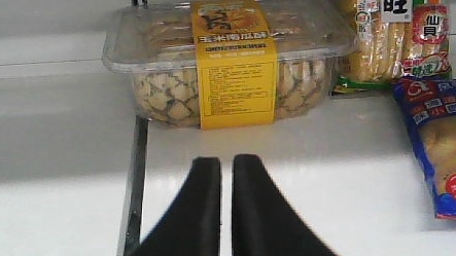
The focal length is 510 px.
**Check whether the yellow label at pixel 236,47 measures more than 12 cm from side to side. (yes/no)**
no

